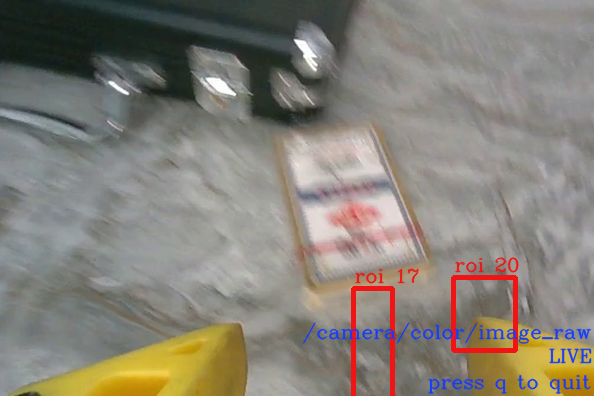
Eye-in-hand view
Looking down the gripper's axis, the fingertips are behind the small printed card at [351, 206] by 0.124 metres.
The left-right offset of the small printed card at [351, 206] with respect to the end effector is 0.001 metres left.
